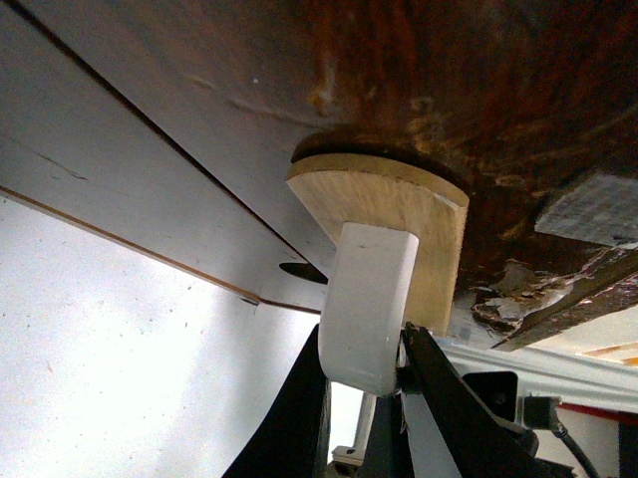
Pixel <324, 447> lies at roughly 0.077 metres from the camera.
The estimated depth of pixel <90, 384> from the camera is 0.198 metres.
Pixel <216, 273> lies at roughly 0.230 metres from the camera.
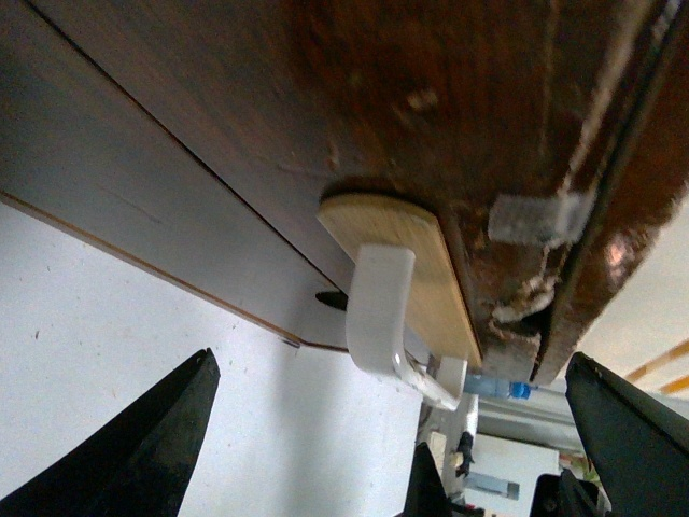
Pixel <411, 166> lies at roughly 0.077 metres from the camera.
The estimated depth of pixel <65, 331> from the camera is 0.192 metres.
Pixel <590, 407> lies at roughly 0.091 metres from the camera.
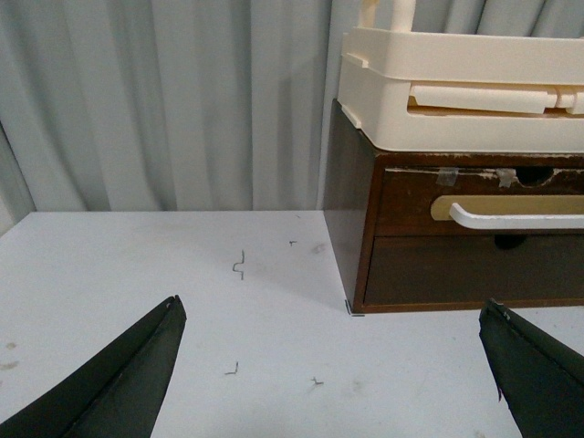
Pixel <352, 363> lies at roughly 0.401 metres from the camera.
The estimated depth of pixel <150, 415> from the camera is 0.085 metres.
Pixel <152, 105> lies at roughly 0.592 metres from the camera.
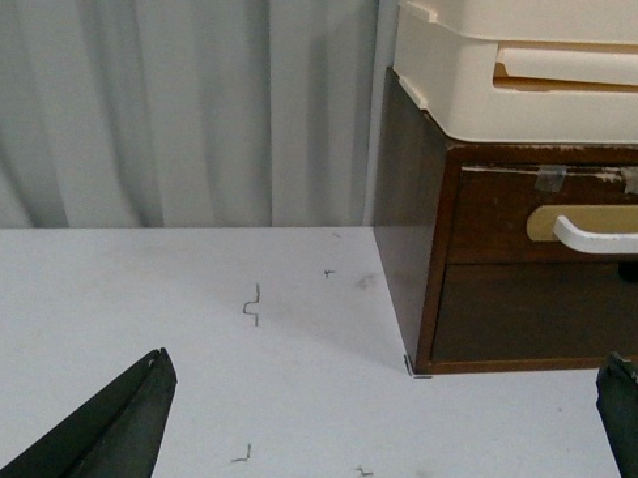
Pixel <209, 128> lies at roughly 0.629 metres from the camera.
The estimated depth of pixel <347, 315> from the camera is 0.541 metres.
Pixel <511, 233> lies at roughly 0.387 metres from the camera.
